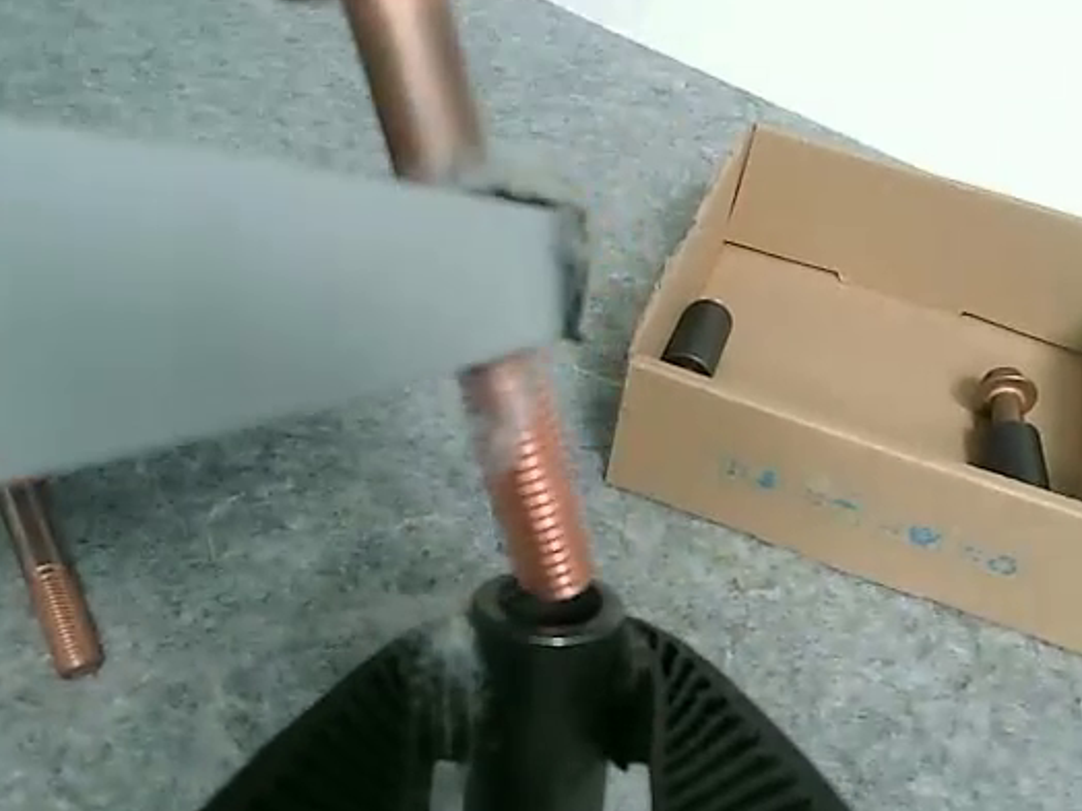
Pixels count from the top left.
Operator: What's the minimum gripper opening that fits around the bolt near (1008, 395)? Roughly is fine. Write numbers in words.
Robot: Two centimetres
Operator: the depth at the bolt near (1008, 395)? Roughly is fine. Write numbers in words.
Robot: Thirty-two centimetres
